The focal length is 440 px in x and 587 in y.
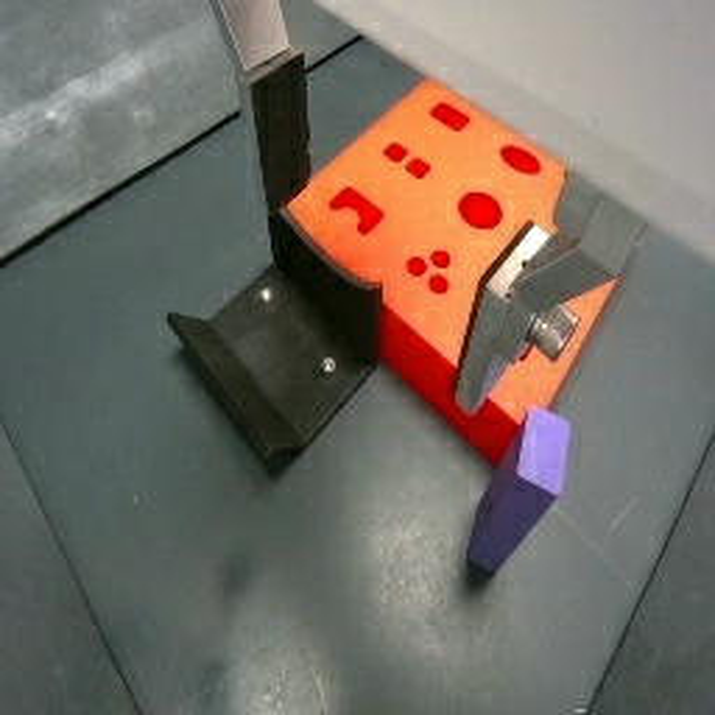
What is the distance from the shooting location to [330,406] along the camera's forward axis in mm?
325

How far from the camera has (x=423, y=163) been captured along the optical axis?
383 mm

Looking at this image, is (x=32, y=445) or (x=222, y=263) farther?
(x=222, y=263)

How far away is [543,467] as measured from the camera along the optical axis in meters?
0.203

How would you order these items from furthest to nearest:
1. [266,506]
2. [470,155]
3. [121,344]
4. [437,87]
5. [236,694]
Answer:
[437,87], [470,155], [121,344], [266,506], [236,694]

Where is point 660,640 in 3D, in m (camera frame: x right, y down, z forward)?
(0.176, 0.120, 0.244)

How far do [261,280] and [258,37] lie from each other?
0.246m

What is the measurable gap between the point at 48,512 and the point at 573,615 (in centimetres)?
34.7

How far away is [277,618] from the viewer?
0.266m

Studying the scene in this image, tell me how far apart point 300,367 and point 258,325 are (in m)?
0.047

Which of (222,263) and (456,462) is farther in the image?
(222,263)

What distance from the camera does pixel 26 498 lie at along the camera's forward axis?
0.929 ft

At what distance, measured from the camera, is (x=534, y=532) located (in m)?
0.291

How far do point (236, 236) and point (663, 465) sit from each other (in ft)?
1.236

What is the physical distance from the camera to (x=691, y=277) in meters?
0.393

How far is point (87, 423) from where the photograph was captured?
32.3 centimetres

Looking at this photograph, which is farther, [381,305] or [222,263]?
[222,263]

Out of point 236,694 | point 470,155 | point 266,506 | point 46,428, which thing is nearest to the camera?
point 236,694

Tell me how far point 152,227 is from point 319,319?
186 millimetres

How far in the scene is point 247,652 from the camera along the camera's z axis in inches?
10.15

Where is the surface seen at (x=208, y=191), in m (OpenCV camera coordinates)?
(-0.142, -0.125, 0.437)

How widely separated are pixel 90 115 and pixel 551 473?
460mm

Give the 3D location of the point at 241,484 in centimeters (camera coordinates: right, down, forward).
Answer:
(-7.5, 6.7, 30.3)
